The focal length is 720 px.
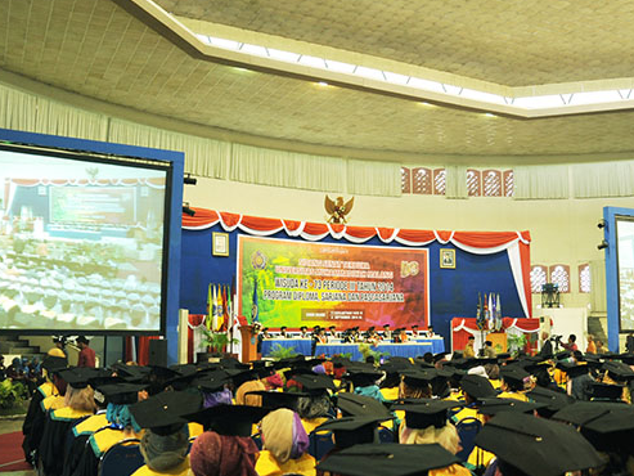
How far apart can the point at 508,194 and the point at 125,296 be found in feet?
53.7

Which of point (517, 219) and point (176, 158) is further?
point (517, 219)

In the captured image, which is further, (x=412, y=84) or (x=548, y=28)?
(x=412, y=84)

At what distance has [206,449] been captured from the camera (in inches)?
112

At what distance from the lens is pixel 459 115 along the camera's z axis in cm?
1971

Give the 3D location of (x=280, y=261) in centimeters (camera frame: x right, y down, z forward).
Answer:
(-88, 60, 1852)

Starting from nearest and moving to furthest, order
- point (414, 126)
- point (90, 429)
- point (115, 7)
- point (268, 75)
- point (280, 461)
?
point (280, 461), point (90, 429), point (115, 7), point (268, 75), point (414, 126)

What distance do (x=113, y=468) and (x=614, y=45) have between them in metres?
15.9

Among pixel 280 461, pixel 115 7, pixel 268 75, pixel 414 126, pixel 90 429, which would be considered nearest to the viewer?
pixel 280 461

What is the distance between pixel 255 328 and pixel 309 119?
23.6ft

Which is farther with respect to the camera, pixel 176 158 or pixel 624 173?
pixel 624 173

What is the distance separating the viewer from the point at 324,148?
23.6 meters

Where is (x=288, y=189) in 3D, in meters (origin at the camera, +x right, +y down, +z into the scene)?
(-0.85, -1.52, 22.99)

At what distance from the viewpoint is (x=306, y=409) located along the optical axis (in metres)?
4.74

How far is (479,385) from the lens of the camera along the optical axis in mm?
5255

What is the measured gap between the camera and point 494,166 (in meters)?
24.7

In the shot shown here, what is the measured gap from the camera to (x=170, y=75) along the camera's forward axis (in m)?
17.4

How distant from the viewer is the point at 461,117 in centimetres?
1995

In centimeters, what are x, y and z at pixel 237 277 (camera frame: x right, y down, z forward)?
(-189, 95, 1790)

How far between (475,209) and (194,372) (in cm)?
1916

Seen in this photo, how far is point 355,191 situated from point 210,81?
7.37 m

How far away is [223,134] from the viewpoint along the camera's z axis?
21.9m

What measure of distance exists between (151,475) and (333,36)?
1444 cm
